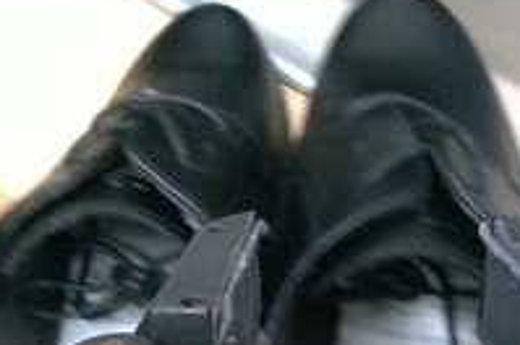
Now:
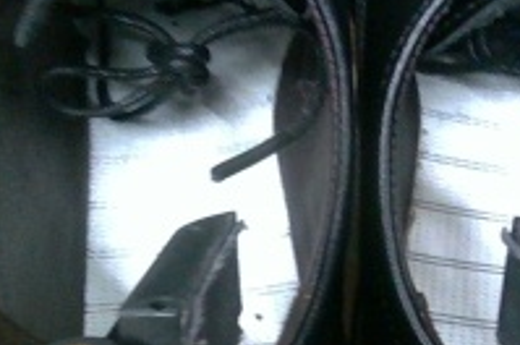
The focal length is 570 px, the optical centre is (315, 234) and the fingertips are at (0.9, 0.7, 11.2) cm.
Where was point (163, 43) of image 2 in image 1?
[125, 267]
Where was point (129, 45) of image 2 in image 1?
[101, 267]
